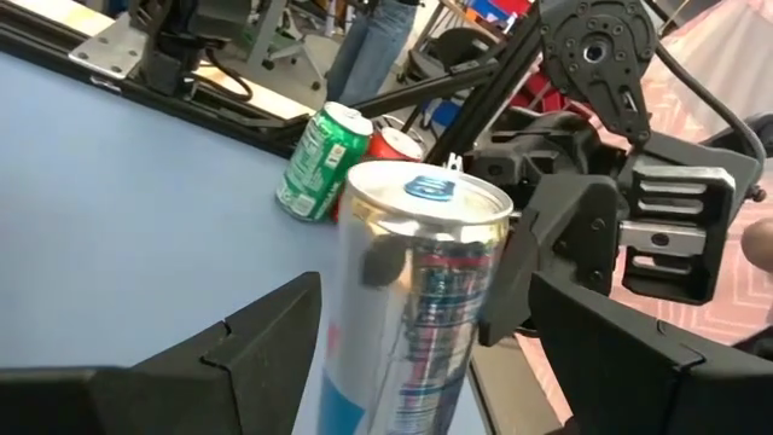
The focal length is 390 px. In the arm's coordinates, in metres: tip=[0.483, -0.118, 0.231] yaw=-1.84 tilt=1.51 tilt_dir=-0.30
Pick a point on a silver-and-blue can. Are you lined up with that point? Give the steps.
Silver-and-blue can: pixel (416, 290)
Where the gripper would land, going straight down: (426, 289)
Offset right in the image ≈ -0.005 m
Offset up in the image ≈ -0.008 m
Image right, in the arm's axes = (cos(yaw), sin(yaw)) = (cos(-1.84), sin(-1.84)) = (-0.266, -0.964)
Image up, in the arm's axes = (-sin(yaw), cos(yaw)) = (0.964, -0.266)
Move = offset right · image right + offset up · image up = -0.005 · (-0.266, -0.964) + (-0.008) · (0.964, -0.266) = (-0.006, 0.007) m
New position = tip + move = (0.483, -0.118) + (-0.006, 0.007) = (0.477, -0.111) m
Length of the move = √((-0.006)² + 0.007²) = 0.009 m
Lined up (within 0.02 m)? 0.009 < 0.02, so yes
